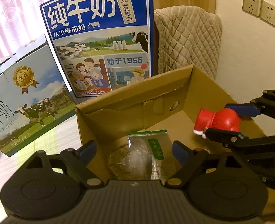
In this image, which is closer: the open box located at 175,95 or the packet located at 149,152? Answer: Pretty sure it's the packet.
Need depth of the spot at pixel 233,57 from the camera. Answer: Looks like 51.2 cm.
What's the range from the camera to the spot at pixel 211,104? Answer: About 22.3 cm from the camera.
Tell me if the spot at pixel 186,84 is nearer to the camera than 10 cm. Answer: No.
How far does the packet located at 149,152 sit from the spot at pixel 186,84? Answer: Roughly 14.5 cm.
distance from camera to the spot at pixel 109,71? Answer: Close to 30.5 cm.
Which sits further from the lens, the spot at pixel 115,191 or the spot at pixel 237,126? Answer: I'd go with the spot at pixel 237,126.
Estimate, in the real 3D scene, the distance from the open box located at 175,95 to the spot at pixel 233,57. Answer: Approximately 51.9 cm.
